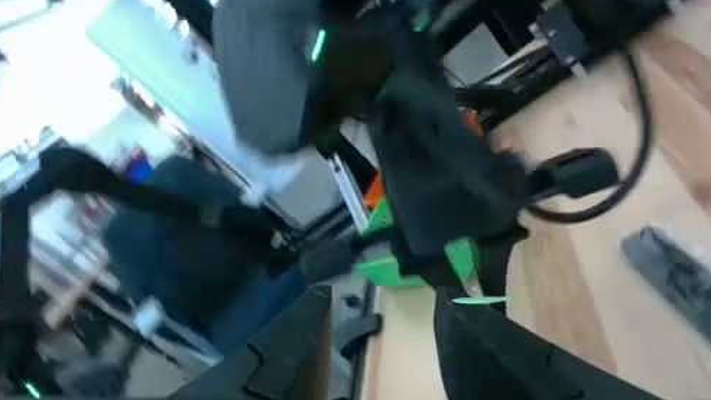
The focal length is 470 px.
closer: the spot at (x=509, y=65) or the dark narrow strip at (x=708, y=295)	the dark narrow strip at (x=708, y=295)
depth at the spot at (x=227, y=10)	22 cm
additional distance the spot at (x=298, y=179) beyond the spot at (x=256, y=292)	285 cm
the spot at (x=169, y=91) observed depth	413 cm
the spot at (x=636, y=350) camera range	29 cm
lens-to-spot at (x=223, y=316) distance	185 cm
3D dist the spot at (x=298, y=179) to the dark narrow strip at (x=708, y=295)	442 cm
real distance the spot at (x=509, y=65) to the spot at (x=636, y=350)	52 cm
